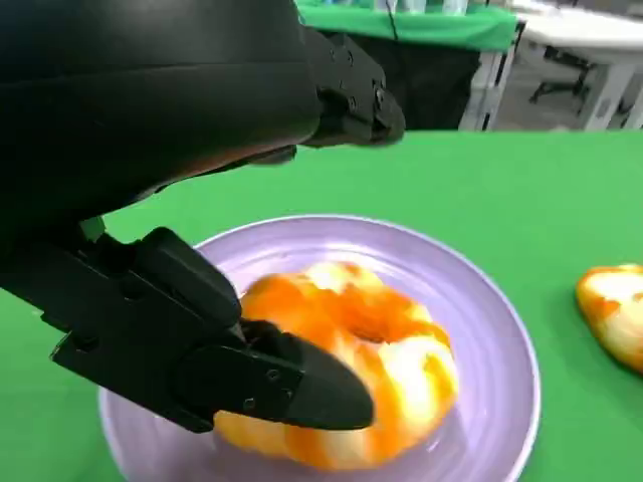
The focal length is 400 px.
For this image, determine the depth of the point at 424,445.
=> 16.5 centimetres
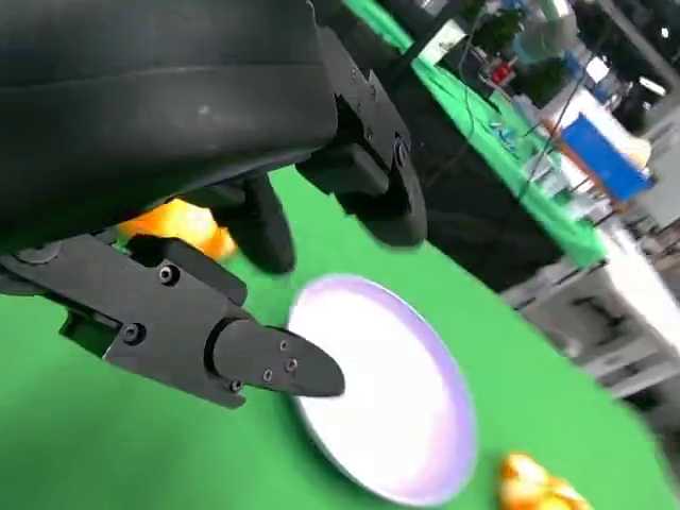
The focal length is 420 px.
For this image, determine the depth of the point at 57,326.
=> 23.4 centimetres
